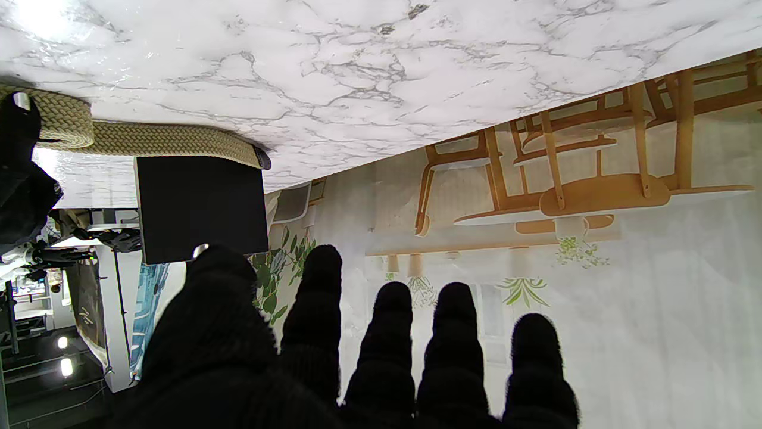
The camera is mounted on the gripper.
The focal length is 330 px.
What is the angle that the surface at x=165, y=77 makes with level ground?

~0°.

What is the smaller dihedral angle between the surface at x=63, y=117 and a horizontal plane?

~77°.

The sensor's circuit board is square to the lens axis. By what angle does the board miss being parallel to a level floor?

~86°.

